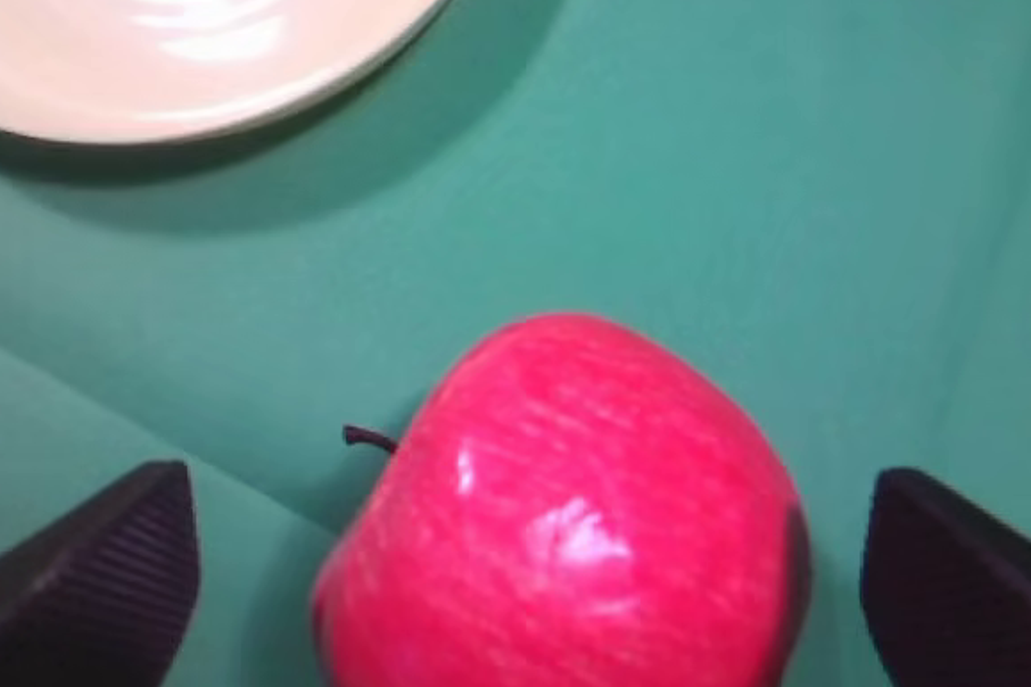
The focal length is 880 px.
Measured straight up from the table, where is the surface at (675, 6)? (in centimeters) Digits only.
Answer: 0.0
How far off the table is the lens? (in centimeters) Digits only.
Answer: 19.5
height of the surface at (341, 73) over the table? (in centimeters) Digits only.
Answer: 1.8
